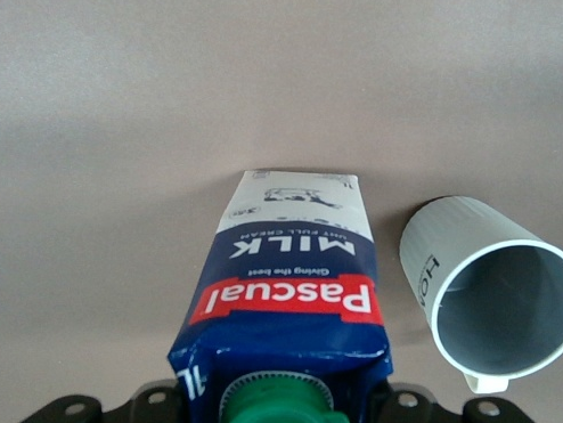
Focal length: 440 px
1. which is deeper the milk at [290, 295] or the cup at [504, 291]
the cup
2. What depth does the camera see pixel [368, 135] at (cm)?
approx. 29.2 cm
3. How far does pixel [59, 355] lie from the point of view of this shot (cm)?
approx. 35.4 cm
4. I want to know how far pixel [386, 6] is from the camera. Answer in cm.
approx. 26.8 cm
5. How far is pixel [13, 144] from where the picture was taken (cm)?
approx. 30.6 cm
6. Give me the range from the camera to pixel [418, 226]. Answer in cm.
approx. 28.6 cm
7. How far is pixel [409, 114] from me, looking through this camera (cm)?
approx. 28.6 cm
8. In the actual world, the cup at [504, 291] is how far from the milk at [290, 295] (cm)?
approx. 21.3 cm
